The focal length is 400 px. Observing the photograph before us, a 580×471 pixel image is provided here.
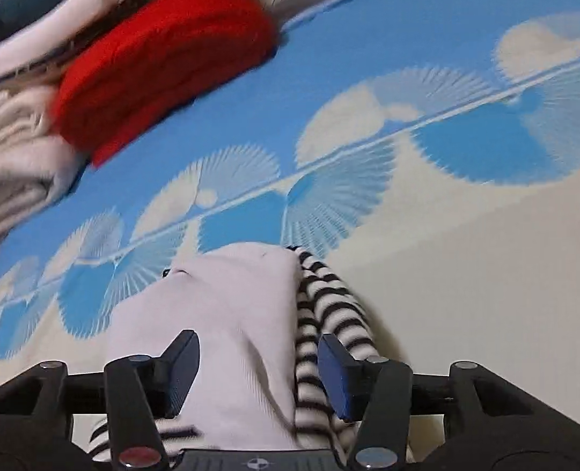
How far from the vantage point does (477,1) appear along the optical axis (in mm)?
575

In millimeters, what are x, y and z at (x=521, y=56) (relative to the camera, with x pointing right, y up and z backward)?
(312, 239, -434)

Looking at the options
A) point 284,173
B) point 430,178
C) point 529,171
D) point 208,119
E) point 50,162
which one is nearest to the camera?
point 529,171

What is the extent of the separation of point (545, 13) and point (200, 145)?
2.118 ft

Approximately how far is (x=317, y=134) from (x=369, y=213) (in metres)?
0.185

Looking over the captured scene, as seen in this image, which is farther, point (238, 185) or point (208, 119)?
point (208, 119)

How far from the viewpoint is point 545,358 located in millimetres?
228

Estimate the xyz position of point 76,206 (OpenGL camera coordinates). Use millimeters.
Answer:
(-511, 74, -872)

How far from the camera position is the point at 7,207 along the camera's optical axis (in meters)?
1.029

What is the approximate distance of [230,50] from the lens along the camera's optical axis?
0.801 m

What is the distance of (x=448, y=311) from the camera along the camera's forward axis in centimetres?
29.1

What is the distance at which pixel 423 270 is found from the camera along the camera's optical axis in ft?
1.070

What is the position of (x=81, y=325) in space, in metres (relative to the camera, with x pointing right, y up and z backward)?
(-0.309, -0.134, -0.531)

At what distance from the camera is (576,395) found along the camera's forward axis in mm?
199

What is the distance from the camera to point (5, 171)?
3.007 ft

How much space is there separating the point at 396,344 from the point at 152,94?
80.7 centimetres

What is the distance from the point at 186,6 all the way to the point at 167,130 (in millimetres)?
291

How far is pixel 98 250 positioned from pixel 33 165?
18.70 inches

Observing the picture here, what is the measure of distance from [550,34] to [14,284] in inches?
46.08

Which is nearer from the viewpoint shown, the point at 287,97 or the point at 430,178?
the point at 430,178

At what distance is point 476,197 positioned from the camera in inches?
13.53

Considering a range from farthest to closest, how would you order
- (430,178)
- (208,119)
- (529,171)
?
(208,119) > (430,178) > (529,171)
